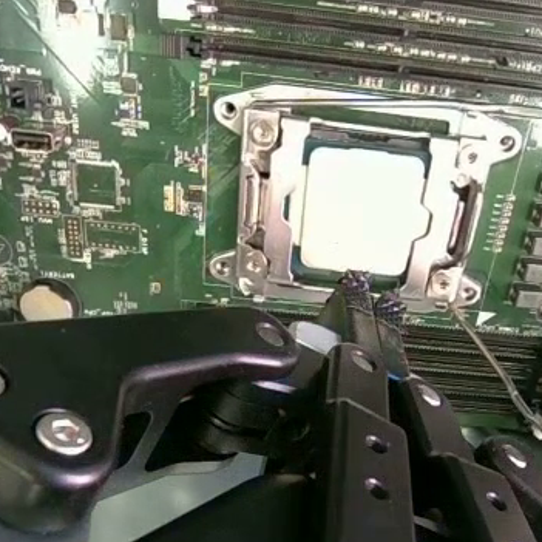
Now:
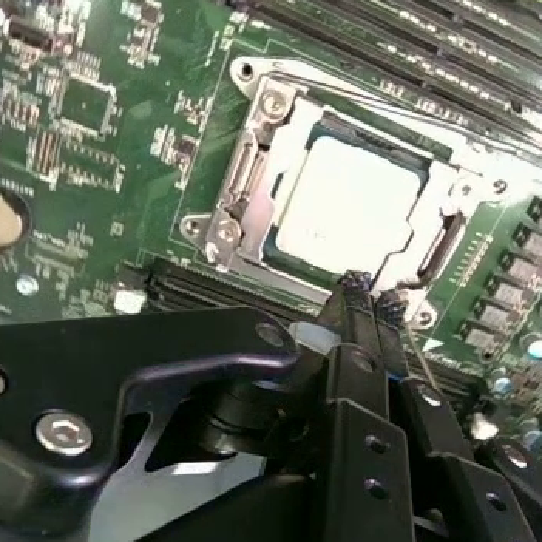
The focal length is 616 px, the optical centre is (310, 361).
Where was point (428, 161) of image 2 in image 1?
[426, 140]
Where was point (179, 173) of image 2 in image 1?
[196, 221]
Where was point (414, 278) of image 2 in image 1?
[446, 257]
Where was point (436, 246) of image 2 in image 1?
[458, 220]
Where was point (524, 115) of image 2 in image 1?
[511, 66]
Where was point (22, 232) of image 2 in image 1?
[74, 314]
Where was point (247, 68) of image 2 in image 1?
[230, 106]
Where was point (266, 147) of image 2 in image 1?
[266, 174]
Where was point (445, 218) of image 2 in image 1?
[460, 190]
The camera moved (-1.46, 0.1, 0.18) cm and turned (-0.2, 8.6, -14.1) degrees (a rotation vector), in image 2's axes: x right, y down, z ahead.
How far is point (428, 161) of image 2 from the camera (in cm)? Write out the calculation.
Match in image 1: (426, 140)
Lens distortion: small
With the camera's turn undone = (426, 140) rotated by (0.2, -8.6, 14.1) degrees = (382, 166)
Shift in x = 382 − 428 = -46 px
Pixels from centre = 382 − 310 = 72 px
Depth = (focal length × move right − pixels from centre × move ahead) ÷ shift = (616 × (-1.46) − 72 × 0.18) ÷ (-46) = (-899.36 − 12.96) ÷ (-46) = -912.32 ÷ (-46) = 19.8 cm
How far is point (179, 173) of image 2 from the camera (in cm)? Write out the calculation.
Match in image 1: (196, 221)
Lens distortion: small
With the camera's turn undone = (196, 221) rotated by (0.2, -8.6, 14.1) degrees = (138, 178)
Shift in x = 138 − 179 = -41 px
Pixels from centre = 138 − 310 = -172 px
Depth = (focal length × move right − pixels from centre × move ahead) ÷ shift = (616 × (-1.46) − (-172) × 0.18) ÷ (-41) = (-899.36 − (-30.96)) ÷ (-41) = -868.4 ÷ (-41) = 21.2 cm
